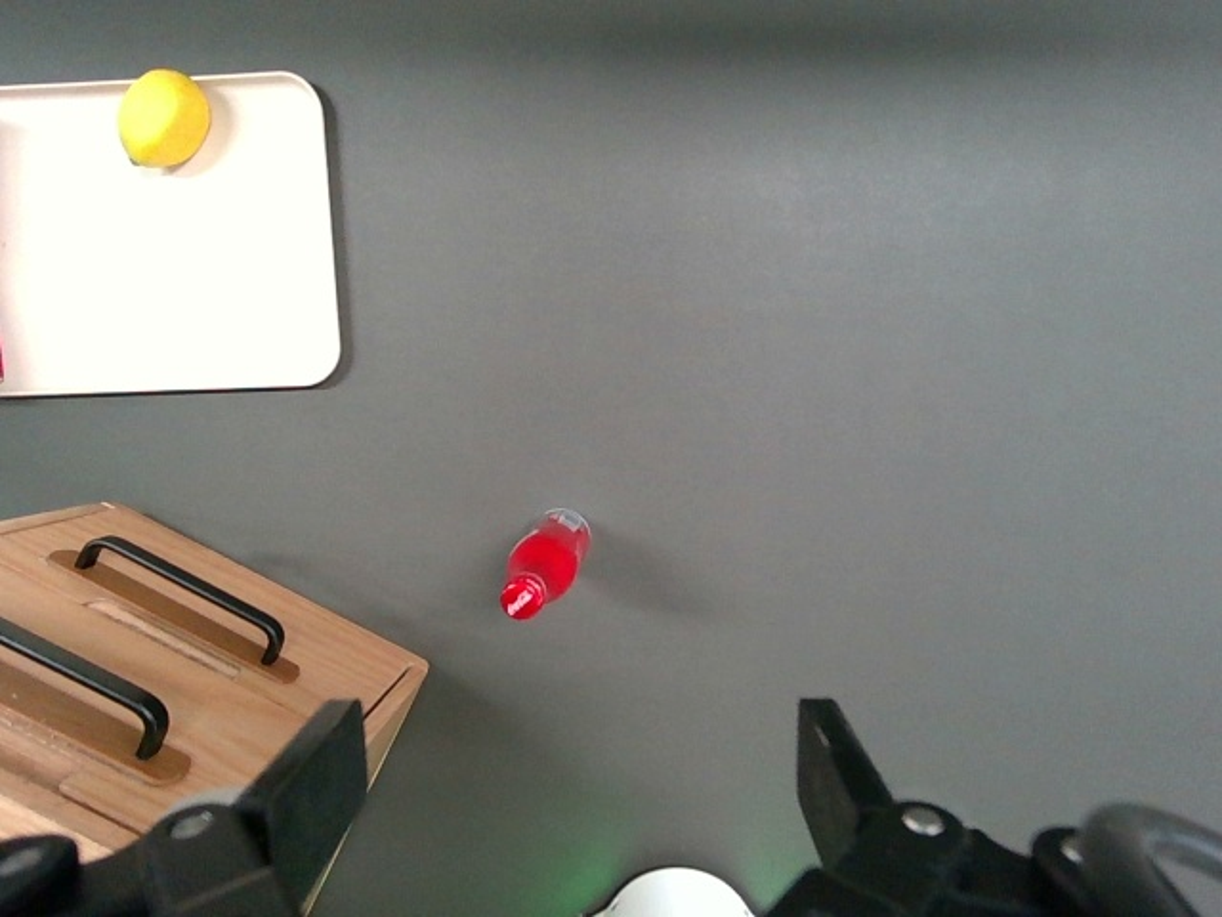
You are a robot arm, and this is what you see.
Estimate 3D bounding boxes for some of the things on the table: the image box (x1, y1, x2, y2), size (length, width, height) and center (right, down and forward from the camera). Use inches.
red bottle: [500, 508, 590, 621], [1.9, 1.8, 6.4], [-1.9, 3.0, 22.7] in

